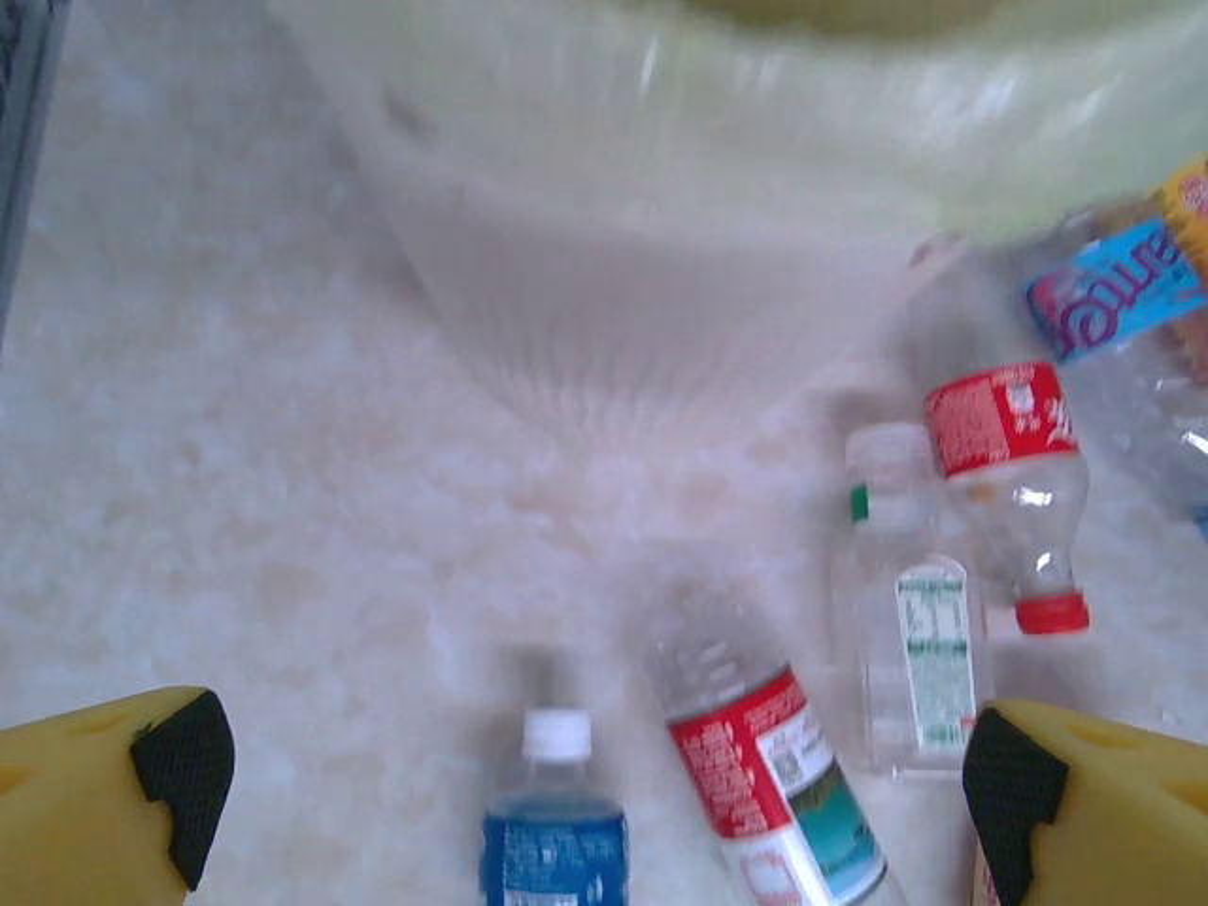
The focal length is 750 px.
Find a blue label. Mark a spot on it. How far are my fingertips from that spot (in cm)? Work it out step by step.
Where the fingertips would meet: at (597, 730), depth ≈ 9.4 cm
Blue label: at (1129, 282), depth ≈ 35.6 cm
Forward = object depth − fingertip depth = 35.6 − 9.4 = 26.2 cm
Right of the fingertips ≈ 26.0 cm
Down from the fingertips ≈ -12.0 cm
Straight-line distance = √(forward² + right² + down²) = √(26.2² + 26.0² + (-12.0)²) = 38.8 cm
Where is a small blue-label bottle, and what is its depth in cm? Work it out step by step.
Location: (555, 838)
Opposite edges: (489, 807), (620, 807)
Span in pixels = 620 − 489 = 131 px
Actual span ≈ 5.4 cm
Distance = focal length × actual span / span in pixels = 750 × 5.4 / 131 = 30.9 cm
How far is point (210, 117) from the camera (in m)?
0.434
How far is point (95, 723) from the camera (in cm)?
8.0
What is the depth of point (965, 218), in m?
0.147
